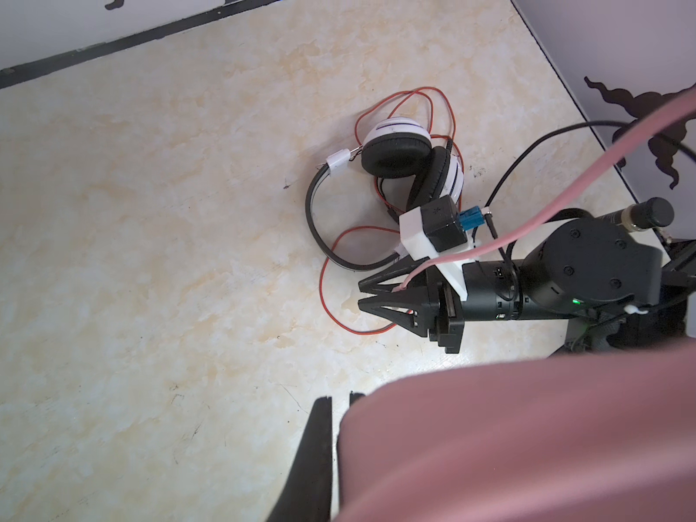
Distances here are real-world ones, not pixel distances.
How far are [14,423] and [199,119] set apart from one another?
0.426 m

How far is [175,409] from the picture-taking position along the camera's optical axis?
372mm

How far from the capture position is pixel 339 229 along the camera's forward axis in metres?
0.446

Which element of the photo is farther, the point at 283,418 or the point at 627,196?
the point at 627,196

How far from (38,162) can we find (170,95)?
0.195 m

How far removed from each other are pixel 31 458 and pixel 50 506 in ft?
0.181

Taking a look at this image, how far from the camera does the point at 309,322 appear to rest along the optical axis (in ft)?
1.372

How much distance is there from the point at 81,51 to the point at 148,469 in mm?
570

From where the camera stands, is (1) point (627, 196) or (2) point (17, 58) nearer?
(2) point (17, 58)

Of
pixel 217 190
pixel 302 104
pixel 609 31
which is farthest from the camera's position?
pixel 609 31

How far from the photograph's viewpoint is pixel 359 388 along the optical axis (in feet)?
1.374

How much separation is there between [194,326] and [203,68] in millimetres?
372

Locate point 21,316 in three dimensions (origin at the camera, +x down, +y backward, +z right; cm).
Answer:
(6.5, -35.3, -41.0)

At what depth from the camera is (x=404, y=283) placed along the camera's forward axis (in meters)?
0.320

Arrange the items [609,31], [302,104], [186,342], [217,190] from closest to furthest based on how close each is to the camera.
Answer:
[186,342], [217,190], [302,104], [609,31]

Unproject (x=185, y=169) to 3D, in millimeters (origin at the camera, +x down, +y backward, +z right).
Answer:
(-126, -415, -240)

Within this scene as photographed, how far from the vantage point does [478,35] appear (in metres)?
0.551

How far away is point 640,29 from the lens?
1.646 ft

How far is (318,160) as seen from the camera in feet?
1.494

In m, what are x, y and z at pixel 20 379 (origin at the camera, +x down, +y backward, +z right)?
(0.134, -0.344, -0.397)

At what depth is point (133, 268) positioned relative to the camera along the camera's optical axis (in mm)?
384

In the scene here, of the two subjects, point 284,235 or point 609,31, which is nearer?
point 284,235

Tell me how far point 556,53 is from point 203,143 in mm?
728
